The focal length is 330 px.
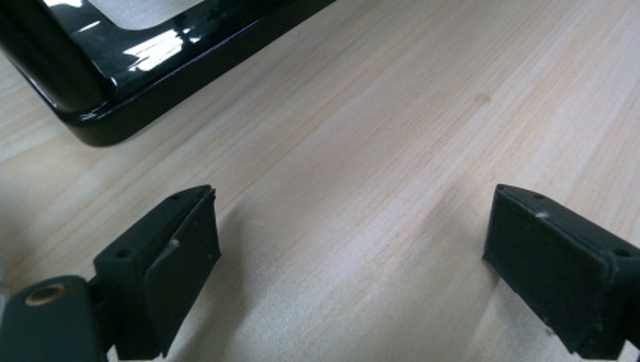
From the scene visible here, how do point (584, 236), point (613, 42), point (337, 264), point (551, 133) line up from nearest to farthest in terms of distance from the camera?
point (584, 236) < point (337, 264) < point (551, 133) < point (613, 42)

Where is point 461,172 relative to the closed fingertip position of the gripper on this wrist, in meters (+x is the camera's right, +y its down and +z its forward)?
(0.041, -0.010, 0.004)

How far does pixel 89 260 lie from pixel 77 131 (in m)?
0.046

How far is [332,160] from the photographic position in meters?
0.119

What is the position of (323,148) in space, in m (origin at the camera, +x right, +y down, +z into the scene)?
(0.001, -0.012, 0.121)

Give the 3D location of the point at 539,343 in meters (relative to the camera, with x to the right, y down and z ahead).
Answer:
(0.062, 0.046, 0.092)

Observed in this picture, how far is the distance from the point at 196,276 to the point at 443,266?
72 mm

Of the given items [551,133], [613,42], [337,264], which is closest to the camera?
[337,264]

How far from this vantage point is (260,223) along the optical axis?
108 mm

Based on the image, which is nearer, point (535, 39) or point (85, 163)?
point (85, 163)

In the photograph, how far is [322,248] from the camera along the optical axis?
0.342ft

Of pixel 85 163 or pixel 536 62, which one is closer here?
pixel 85 163

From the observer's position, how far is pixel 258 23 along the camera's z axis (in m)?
0.135

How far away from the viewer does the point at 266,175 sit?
4.55 inches

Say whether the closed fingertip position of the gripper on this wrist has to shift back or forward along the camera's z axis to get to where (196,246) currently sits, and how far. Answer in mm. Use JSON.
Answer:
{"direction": "back", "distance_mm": 36}

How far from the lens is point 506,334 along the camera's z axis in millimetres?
93

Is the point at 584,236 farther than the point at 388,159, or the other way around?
the point at 388,159

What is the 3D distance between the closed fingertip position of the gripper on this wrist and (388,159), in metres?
0.023

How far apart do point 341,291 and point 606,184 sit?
0.100 metres

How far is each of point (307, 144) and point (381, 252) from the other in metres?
0.047

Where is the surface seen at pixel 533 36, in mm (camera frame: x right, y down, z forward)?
(99, -67, 150)

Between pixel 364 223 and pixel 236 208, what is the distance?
4.3cm

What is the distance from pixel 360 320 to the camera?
0.310 ft

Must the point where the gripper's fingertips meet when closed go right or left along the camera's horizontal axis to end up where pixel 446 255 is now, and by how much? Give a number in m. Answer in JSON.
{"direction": "right", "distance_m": 0.030}

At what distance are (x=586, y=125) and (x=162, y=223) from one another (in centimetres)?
15.2

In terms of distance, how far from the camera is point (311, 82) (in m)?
0.136

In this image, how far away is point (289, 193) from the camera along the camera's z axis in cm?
11.3
